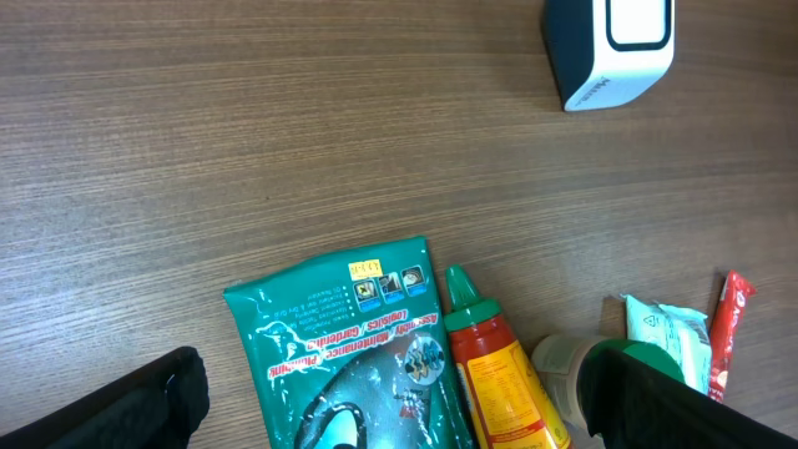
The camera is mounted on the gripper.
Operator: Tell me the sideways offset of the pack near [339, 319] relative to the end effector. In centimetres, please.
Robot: left: 3.9
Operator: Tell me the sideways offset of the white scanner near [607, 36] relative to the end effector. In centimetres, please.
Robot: right: 16.4
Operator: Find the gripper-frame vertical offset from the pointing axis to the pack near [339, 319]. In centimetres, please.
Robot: down: 9.8
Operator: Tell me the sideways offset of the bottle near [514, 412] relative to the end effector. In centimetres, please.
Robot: right: 7.3
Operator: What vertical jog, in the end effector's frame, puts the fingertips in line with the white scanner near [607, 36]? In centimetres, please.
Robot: up: 6.7
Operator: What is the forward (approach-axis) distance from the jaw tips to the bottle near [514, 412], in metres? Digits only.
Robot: 0.106
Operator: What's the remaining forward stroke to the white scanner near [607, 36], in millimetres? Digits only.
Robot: 280
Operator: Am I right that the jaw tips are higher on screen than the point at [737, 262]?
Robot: no
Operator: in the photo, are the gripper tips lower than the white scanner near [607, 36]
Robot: yes
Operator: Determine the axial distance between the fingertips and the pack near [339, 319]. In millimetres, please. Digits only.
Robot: 138
